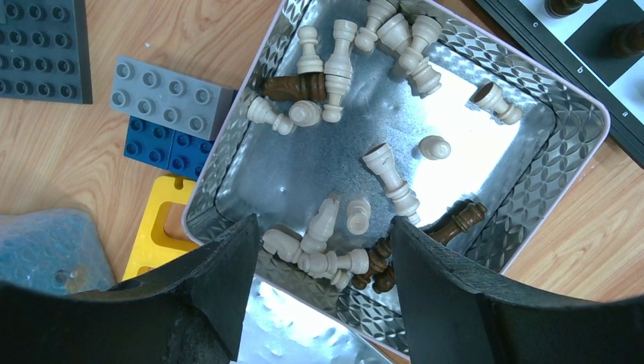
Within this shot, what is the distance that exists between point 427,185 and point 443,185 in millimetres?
10

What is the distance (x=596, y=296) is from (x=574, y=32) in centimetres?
17.5

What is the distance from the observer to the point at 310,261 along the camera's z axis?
0.211 meters

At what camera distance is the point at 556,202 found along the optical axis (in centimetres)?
16.6

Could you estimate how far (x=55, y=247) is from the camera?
21.7 centimetres

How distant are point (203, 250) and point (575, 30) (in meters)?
0.213

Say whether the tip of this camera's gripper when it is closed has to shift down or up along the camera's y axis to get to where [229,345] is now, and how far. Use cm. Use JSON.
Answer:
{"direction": "down", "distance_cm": 3.4}

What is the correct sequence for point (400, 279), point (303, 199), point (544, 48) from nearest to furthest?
point (400, 279)
point (544, 48)
point (303, 199)

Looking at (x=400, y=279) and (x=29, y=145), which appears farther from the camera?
(x=29, y=145)

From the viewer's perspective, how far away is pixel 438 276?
8.8 centimetres

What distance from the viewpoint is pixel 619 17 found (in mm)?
171

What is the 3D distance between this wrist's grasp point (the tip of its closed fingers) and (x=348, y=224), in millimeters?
58

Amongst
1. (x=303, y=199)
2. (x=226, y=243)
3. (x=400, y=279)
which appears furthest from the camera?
(x=303, y=199)

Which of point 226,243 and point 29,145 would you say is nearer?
point 226,243

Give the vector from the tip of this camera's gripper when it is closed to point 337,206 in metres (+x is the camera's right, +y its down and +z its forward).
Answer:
(0.008, -0.004, 0.064)

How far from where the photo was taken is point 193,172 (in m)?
0.213

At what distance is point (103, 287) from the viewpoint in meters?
0.245

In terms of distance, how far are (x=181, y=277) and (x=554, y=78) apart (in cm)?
17.9

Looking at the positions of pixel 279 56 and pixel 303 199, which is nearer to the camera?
pixel 279 56

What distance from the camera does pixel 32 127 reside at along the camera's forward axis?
9.48 inches

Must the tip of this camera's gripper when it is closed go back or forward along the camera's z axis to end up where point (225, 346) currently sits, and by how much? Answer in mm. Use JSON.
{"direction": "back", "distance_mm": 50}

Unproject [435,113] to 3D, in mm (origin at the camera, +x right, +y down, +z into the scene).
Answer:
(68, -46, 207)

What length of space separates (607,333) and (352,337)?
22.3 centimetres

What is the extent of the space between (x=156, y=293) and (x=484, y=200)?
0.204m

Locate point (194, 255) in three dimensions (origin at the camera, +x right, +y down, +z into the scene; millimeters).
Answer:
(-39, 21, 96)

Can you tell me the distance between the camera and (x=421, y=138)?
0.212 metres

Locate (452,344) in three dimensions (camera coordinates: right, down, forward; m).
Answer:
(0.030, 0.039, 0.079)
